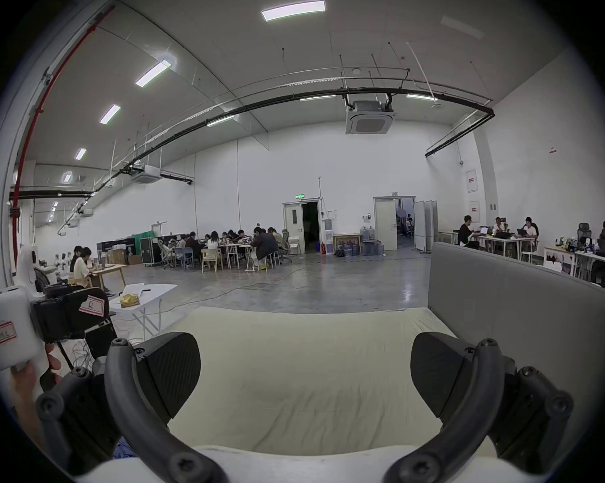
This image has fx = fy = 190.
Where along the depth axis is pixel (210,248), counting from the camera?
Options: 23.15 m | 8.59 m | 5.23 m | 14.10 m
5.23 m
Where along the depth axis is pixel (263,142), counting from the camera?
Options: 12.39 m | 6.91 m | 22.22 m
6.91 m
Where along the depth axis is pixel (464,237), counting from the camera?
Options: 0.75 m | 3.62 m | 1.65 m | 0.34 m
3.62 m
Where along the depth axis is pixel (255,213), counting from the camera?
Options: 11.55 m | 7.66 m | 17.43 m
7.66 m
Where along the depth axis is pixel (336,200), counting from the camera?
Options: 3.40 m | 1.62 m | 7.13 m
7.13 m
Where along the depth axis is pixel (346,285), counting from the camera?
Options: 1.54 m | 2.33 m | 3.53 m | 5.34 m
3.53 m
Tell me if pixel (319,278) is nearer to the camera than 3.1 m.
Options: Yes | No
No
